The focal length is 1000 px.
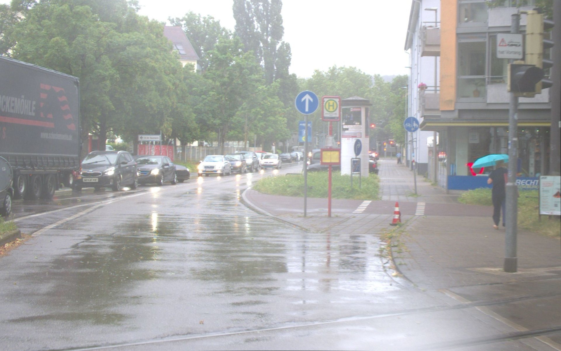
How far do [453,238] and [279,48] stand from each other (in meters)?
7.88

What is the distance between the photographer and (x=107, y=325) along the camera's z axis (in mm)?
9039

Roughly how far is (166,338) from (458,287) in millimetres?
4814

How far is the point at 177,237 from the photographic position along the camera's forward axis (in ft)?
216

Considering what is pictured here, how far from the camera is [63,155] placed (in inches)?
1269

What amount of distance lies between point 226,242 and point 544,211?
808 cm

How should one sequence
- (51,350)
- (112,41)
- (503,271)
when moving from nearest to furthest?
(51,350)
(503,271)
(112,41)

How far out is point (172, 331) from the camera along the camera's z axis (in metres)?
8.95

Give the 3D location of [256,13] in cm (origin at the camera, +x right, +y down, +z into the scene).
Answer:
(-53, -388, 2473)

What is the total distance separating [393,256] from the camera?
15.8 m

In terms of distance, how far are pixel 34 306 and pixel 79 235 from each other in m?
7.90

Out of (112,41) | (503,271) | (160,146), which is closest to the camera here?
(503,271)

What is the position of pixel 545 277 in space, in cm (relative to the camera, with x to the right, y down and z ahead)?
(352, 139, 1324)

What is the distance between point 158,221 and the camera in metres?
66.0

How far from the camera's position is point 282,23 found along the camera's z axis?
24760mm

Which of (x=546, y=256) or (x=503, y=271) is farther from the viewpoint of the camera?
(x=546, y=256)

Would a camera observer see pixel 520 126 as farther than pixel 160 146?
No

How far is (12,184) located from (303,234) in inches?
370

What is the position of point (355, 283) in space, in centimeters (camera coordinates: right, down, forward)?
(190, 277, 2494)

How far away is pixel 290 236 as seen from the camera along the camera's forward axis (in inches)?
989

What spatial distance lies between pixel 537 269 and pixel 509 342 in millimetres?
5745

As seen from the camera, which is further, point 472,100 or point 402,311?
point 472,100

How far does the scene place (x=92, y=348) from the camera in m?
8.08
